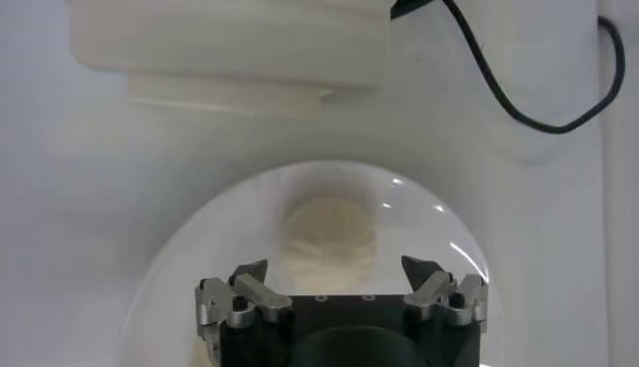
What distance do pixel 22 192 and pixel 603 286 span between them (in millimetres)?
542

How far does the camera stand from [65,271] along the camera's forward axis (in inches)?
9.46

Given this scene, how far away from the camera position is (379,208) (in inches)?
11.17

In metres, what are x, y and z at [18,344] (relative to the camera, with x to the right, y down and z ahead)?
(-0.216, 0.110, 0.233)

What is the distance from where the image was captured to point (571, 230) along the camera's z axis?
1.121ft

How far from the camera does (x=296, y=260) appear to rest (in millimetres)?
268

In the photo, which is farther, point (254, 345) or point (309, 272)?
point (309, 272)

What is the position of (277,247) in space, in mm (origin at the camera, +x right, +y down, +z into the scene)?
(-37, 47, 267)

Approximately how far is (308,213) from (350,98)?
0.366 ft

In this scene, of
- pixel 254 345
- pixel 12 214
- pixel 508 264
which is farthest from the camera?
pixel 508 264

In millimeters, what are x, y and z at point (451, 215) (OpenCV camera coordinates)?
(114, 23, 288)

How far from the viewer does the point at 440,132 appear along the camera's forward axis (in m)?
0.312

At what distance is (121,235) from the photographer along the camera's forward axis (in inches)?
9.82

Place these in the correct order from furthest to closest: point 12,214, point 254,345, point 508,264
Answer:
point 508,264 → point 12,214 → point 254,345

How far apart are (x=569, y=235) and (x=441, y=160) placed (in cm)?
16.7

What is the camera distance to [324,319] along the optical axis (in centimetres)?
14.7

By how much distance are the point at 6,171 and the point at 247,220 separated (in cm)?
17.5

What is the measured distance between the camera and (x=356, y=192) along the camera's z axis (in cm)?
27.7

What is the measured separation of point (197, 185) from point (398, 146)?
0.588 ft

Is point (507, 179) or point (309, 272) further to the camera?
point (507, 179)

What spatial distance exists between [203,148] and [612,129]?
423mm

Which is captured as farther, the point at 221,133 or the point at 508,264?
the point at 508,264

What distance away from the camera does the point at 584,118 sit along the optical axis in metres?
0.304
